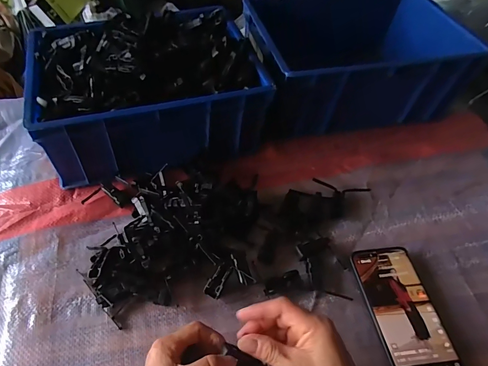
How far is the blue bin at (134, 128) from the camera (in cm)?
52.9
